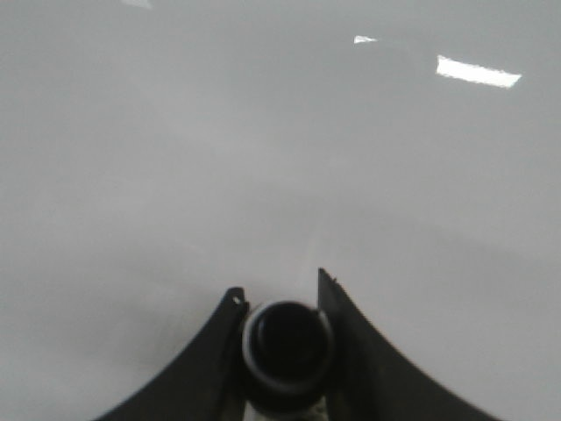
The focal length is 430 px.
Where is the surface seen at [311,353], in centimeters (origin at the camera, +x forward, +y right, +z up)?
(9.1, 0.7, -3.2)

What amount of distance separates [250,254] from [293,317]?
0.108 meters

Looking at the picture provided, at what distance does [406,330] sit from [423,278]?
2.5 centimetres

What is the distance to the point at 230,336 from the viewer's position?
0.305 feet

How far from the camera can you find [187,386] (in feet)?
0.247

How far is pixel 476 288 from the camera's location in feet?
0.631

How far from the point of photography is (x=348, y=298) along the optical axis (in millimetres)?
107

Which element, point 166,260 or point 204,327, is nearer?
point 204,327

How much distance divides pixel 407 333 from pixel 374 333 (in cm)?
11.8

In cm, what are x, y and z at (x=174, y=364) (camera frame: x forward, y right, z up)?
(8.2, -1.9, -3.1)

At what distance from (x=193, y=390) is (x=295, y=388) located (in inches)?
0.93

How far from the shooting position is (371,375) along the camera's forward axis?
77mm

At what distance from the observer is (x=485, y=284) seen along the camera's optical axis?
7.55 inches

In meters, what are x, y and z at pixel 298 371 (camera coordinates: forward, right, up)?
(0.089, 0.004, -0.035)

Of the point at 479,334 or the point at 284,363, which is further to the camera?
the point at 479,334

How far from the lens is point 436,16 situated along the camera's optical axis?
203 millimetres

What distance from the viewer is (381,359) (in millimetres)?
81

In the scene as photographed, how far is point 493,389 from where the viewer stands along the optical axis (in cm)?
18.9

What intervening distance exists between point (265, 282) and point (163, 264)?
49 millimetres

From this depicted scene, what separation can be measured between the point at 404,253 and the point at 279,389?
12.4 cm

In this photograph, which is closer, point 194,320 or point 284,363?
point 284,363
